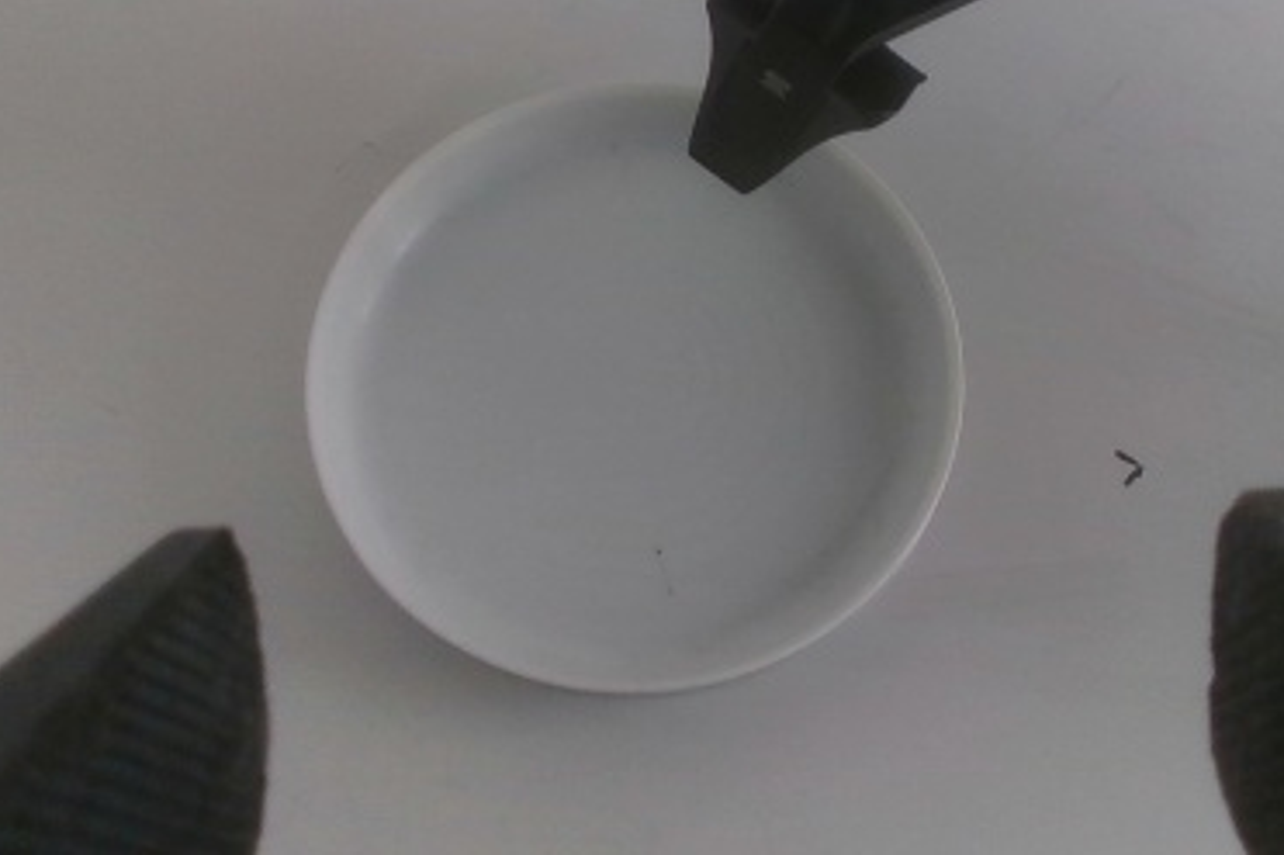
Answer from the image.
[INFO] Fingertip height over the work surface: 32.1 cm.
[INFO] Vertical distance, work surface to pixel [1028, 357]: 0.0 cm.
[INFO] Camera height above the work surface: 43.7 cm.
